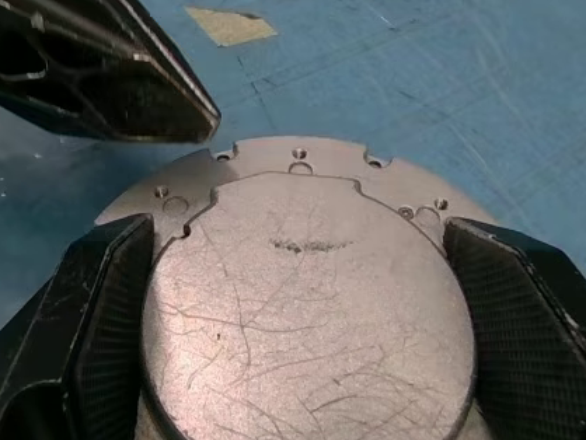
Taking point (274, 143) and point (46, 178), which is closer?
point (274, 143)

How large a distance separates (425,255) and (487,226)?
0.012 metres

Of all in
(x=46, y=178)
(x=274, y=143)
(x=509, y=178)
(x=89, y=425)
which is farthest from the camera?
(x=509, y=178)

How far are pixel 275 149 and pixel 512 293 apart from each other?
0.055 m

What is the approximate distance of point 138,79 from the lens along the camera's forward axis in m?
0.092

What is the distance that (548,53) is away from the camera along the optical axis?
0.222 metres

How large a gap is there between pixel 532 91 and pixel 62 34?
0.575ft

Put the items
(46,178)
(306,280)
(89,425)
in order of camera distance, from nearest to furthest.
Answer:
(89,425)
(306,280)
(46,178)

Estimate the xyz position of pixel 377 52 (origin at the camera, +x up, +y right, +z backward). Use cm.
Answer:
(6.2, 3.1, -20.6)

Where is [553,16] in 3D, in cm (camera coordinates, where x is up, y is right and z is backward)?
(8.6, 10.9, -23.8)

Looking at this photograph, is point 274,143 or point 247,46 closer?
point 274,143

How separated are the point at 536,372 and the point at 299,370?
3.2 cm

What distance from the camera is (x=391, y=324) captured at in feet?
0.294

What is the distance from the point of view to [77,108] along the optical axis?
0.097 m

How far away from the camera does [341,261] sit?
0.096 m

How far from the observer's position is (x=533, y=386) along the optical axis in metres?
0.078

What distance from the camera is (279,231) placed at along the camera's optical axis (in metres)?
0.099

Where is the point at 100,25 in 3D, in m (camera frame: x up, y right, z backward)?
(0.032, -0.032, -0.087)

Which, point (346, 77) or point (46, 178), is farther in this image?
point (346, 77)

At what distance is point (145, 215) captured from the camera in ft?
0.321

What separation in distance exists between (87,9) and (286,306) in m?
0.059

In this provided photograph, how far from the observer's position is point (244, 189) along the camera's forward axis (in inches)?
4.14

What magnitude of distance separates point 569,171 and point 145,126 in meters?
0.145
